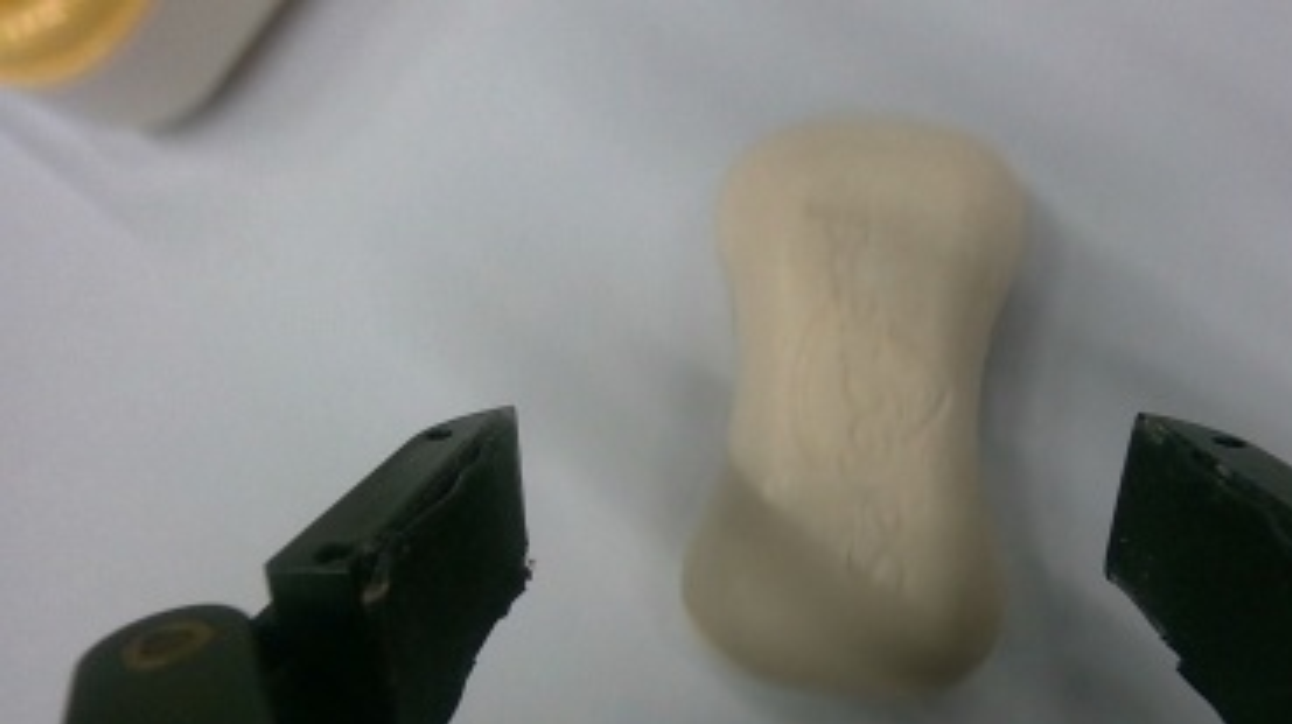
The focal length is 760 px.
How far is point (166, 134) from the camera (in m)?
0.162
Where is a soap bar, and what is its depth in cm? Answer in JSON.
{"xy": [866, 393], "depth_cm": 11.5}
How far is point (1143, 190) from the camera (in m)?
0.141
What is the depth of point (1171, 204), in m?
0.140
